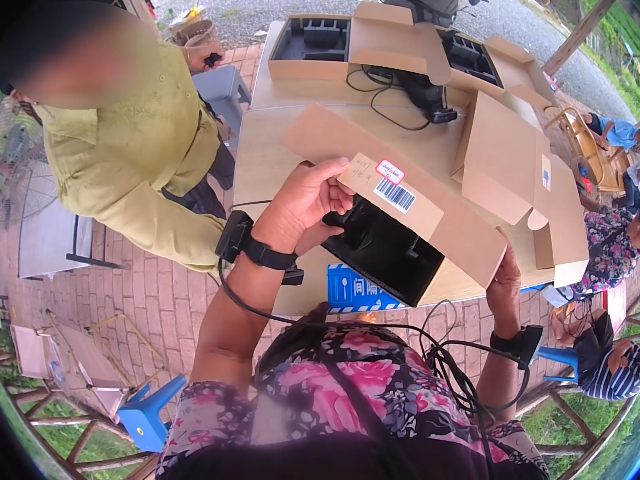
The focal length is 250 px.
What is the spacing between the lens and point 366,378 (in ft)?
0.838

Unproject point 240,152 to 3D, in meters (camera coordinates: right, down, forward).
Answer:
(-0.231, -0.248, 0.649)

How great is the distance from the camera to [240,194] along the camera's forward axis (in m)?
0.624

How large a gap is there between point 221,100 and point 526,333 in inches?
56.10

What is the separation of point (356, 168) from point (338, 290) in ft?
1.145

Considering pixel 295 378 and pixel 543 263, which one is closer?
pixel 295 378

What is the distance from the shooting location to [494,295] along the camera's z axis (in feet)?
1.001

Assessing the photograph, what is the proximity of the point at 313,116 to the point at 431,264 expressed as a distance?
408 millimetres

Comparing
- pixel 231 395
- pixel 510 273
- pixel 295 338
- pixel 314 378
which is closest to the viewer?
pixel 231 395

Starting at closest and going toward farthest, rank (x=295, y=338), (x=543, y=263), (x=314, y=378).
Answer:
(x=314, y=378)
(x=295, y=338)
(x=543, y=263)

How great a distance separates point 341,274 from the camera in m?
0.591

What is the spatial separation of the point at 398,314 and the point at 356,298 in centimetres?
84.3

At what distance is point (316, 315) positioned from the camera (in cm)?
41.5

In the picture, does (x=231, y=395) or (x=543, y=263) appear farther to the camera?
(x=543, y=263)

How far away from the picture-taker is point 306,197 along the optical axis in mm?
301

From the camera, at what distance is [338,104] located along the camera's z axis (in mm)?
682

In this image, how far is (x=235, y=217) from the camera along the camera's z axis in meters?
0.323

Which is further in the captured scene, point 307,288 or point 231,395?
point 307,288

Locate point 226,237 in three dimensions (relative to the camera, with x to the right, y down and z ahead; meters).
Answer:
(-0.124, -0.003, 0.313)

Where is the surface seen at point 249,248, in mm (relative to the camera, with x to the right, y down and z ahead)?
(-90, 11, 304)

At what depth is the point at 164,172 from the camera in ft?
1.490

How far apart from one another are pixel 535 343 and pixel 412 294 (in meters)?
0.295

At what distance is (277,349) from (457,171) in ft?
2.126
